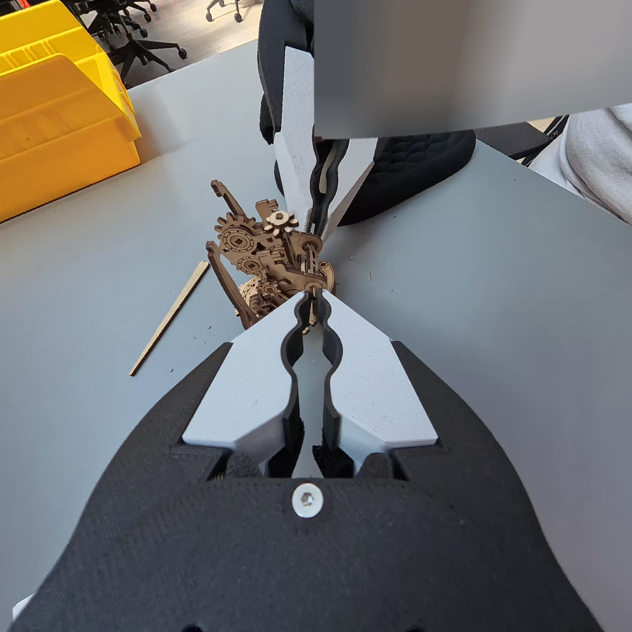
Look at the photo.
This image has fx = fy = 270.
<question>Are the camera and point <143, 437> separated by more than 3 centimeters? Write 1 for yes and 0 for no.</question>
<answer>1</answer>
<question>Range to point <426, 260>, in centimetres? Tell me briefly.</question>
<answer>Approximately 20.4 centimeters.</answer>
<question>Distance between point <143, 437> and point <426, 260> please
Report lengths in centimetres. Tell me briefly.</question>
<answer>My estimate is 20.2 centimeters.</answer>
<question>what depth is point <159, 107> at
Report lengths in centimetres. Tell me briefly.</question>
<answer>Depth: 38.2 centimeters.</answer>
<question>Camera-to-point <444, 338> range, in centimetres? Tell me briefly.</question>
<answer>The depth is 17.4 centimeters.</answer>
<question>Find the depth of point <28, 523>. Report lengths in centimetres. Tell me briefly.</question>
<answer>15.4 centimeters.</answer>
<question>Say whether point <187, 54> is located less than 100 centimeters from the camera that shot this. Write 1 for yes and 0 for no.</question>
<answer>0</answer>
